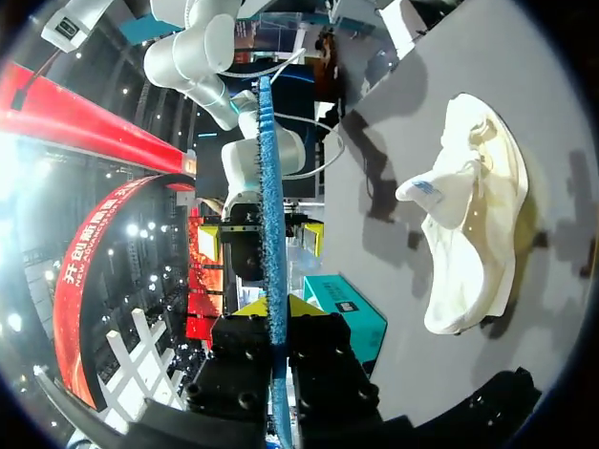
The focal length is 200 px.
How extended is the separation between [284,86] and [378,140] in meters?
2.31

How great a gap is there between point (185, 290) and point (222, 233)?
7961mm

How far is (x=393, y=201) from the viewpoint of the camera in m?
0.43

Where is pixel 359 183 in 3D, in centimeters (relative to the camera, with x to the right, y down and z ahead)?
(18.8, -12.5, 60.2)

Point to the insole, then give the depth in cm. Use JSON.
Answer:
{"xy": [271, 213], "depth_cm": 7.8}

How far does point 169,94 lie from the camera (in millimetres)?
4756

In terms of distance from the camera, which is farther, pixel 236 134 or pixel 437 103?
pixel 236 134

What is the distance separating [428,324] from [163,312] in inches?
295.69

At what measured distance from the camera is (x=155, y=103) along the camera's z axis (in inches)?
166.83

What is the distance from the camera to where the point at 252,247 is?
0.882 feet

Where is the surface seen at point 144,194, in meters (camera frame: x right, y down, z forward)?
(-4.236, -0.815, 4.324)

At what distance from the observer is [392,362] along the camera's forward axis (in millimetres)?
359

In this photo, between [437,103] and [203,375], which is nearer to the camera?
[203,375]

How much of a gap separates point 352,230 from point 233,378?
633 millimetres

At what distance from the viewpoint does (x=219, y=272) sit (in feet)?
22.44

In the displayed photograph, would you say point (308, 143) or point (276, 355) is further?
point (308, 143)

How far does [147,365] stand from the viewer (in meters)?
3.46

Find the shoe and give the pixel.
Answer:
(474, 224)

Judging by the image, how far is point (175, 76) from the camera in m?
0.26
